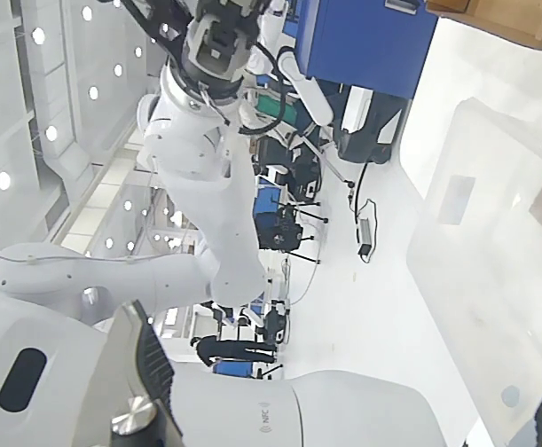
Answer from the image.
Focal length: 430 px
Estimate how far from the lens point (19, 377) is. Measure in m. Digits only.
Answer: 0.392
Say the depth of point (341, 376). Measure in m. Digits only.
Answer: 0.516
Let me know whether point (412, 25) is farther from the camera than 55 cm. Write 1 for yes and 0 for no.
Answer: 1
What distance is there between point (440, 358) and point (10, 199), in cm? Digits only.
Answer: 487.6
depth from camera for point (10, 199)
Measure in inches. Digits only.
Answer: 197.8
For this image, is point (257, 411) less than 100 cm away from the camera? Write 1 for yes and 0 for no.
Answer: 1
